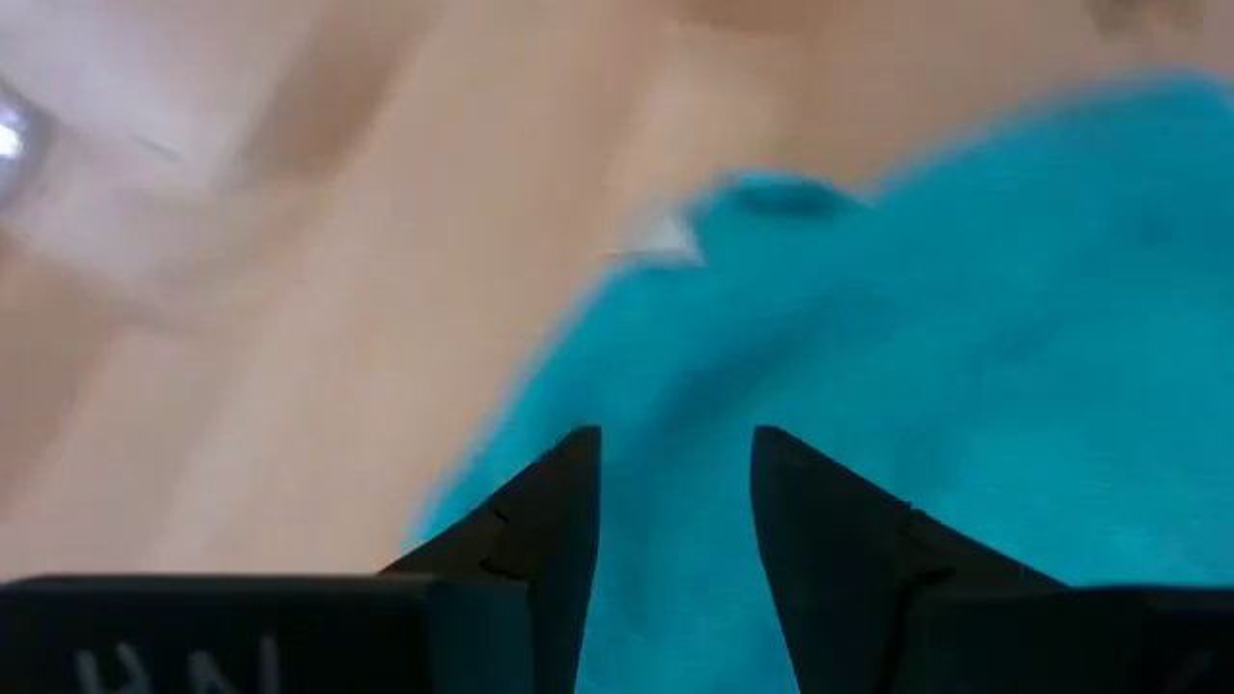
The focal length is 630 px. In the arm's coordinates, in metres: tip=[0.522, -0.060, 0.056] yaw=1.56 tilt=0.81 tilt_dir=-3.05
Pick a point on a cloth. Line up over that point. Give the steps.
Cloth: at (970, 324)
Going straight down, the gripper lands at: (685, 522)
Gap right in the picture ≈ 0.078 m
Gap up in the picture ≈ 0.050 m
Picture right, in the arm's axes = (cos(yaw), sin(yaw)) = (cos(1.56), sin(1.56)) = (0.011, 1.000)
Picture up, in the arm's axes = (-sin(yaw), cos(yaw)) = (-1.000, 0.011)
Move = gap right * picture right + gap up * picture up = 0.078 * (0.011, 1.000) + 0.050 * (-1.000, 0.011) = (-0.049, 0.079) m
Goal = tip + move = (0.522, -0.060) + (-0.049, 0.079) = (0.473, 0.019) m
Distance to move = sqrt((-0.049)^2 + 0.079^2) = 0.093 m
Lined up to begin with (within 0.02 m)? 0.093 >= 0.02, so no
